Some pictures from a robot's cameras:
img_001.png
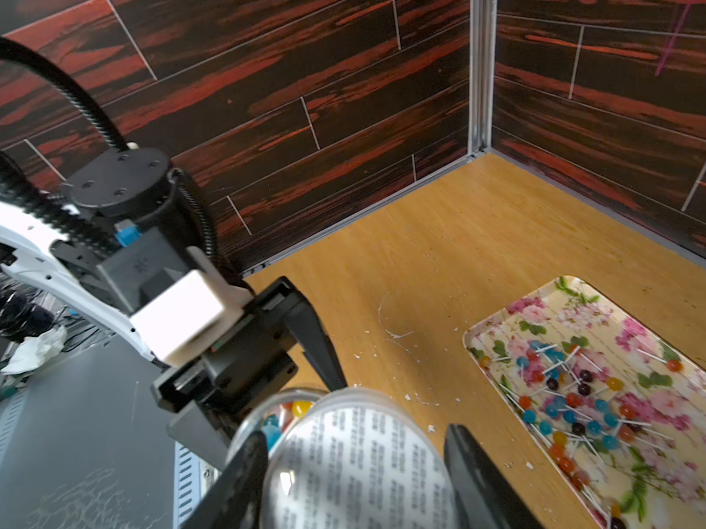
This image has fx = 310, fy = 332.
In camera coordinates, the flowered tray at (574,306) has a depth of 479 mm.
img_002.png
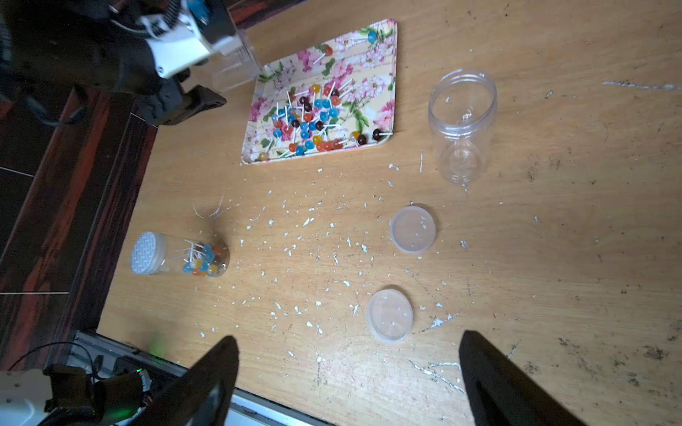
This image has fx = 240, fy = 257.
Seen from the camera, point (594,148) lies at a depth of 244 mm.
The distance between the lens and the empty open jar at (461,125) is 194 mm.
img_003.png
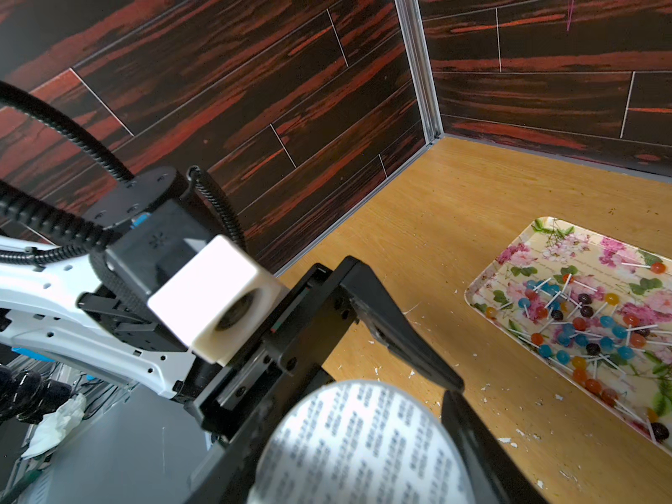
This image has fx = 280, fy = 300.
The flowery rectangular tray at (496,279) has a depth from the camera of 451 mm.
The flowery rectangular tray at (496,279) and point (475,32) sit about 476 mm from each other.
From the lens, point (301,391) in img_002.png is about 311 mm away.
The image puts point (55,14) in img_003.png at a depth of 443 mm.
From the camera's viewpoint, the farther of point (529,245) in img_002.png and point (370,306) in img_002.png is point (370,306) in img_002.png.
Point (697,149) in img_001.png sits 437 mm from the camera.
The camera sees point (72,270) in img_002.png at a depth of 561 mm.
